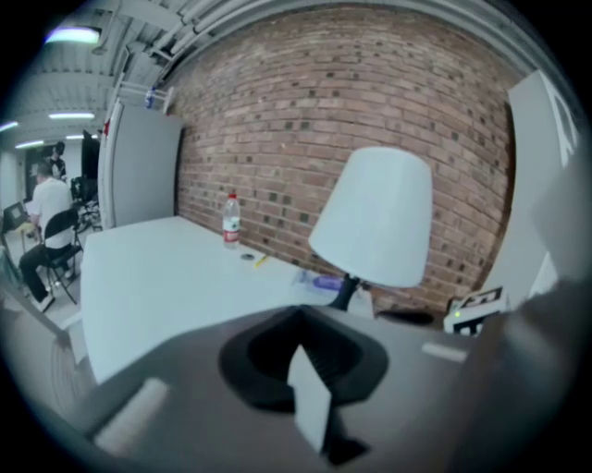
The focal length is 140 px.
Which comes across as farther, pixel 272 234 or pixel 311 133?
pixel 272 234

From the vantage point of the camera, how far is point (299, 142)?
55.3 cm

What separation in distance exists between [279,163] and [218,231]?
603mm

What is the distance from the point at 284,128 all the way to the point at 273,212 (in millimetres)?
413

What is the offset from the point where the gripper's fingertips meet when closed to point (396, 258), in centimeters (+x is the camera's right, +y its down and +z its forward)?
(11.0, -2.7, 3.4)

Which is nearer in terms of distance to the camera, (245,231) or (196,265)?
(196,265)

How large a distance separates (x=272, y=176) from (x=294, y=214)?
21.6 centimetres

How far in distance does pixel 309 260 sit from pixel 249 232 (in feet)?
1.223

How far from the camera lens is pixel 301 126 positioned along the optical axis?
530 mm

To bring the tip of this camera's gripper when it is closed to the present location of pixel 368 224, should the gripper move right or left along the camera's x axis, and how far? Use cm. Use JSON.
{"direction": "right", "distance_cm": 7.7}

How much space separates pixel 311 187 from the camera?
58.2 centimetres

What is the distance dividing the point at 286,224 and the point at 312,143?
0.388 m

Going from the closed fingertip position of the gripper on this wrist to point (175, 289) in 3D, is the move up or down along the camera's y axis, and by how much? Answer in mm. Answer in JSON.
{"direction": "down", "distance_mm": 87}

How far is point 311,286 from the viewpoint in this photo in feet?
1.340

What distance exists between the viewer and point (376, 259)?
0.494 ft

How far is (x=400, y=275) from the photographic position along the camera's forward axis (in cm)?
14.4

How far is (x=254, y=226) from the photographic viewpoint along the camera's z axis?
741 millimetres

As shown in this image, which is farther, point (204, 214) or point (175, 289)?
point (204, 214)

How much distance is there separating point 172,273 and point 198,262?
0.096 metres

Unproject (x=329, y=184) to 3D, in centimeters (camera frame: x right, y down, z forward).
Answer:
(13.5, -21.6, 55.2)

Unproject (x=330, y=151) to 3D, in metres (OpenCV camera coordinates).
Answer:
(0.138, -0.353, 0.517)

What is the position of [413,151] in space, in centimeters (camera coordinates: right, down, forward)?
(45.1, -32.9, 40.1)

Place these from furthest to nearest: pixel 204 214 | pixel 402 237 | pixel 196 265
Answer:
1. pixel 204 214
2. pixel 196 265
3. pixel 402 237

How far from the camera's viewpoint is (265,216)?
702 mm

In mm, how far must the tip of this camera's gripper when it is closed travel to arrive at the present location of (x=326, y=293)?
324

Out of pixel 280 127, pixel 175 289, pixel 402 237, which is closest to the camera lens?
pixel 402 237

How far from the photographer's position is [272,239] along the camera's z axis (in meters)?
0.717
